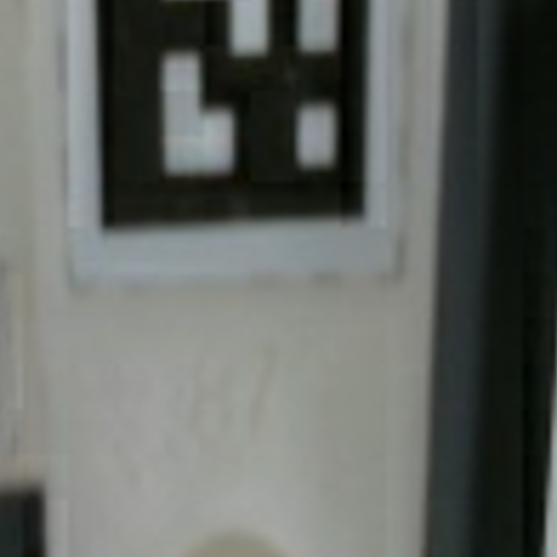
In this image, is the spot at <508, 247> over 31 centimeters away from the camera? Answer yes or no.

No.

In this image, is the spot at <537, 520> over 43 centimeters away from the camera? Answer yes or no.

No.

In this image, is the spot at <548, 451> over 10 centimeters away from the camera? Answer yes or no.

Yes.

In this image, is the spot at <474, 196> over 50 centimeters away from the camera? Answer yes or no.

No.

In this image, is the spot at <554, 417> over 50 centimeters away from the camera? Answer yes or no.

No.

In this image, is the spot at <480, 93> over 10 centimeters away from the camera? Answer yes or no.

Yes.

